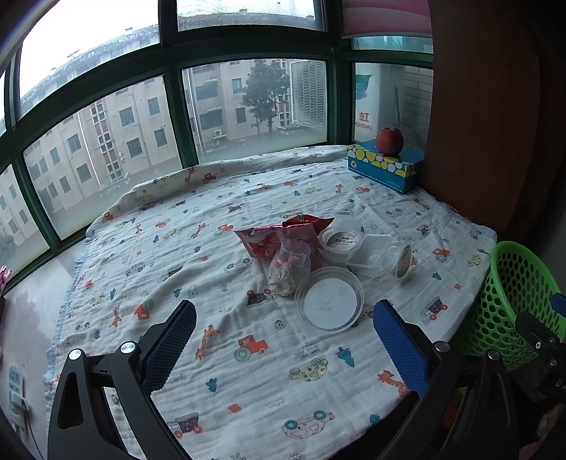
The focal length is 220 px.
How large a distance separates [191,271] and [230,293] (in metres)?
0.095

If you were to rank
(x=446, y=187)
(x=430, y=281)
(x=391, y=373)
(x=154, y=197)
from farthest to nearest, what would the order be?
(x=154, y=197) → (x=446, y=187) → (x=430, y=281) → (x=391, y=373)

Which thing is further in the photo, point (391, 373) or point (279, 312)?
point (279, 312)

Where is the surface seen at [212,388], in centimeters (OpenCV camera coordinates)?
(-8.8, 18.3, 21.5)

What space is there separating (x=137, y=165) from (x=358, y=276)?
0.699 m

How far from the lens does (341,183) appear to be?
0.599 meters

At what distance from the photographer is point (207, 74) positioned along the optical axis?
50.1 centimetres

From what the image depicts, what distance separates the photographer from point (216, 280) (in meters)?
0.352

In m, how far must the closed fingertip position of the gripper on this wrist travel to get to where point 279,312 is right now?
0.183

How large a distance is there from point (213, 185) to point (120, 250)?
0.346m

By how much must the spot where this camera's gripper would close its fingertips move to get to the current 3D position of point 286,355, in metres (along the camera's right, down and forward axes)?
(0.005, 0.110, 0.118)

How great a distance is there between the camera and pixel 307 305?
11.98 inches

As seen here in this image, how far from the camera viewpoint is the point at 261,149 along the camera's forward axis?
30.15 inches

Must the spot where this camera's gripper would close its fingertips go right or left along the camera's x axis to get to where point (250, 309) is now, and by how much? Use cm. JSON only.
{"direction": "left", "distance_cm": 4.6}

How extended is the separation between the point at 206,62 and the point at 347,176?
0.576m

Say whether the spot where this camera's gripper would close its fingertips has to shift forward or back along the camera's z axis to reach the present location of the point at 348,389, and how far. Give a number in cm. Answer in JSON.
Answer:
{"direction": "forward", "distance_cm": 6.9}

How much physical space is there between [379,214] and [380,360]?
0.336 meters

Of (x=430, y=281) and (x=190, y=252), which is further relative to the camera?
(x=190, y=252)

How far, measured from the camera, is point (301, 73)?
0.650 meters

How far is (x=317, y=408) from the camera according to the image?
187 mm

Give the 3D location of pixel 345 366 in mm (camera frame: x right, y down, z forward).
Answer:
(76, 152, 225)

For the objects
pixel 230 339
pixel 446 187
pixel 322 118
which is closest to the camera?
pixel 230 339

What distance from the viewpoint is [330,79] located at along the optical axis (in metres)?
0.692

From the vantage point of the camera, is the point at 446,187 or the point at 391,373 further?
the point at 446,187

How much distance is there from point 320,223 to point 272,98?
59.2 cm

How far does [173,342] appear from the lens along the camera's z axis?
79 mm

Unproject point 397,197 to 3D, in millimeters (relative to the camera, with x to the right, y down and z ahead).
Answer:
(305, -113, 514)
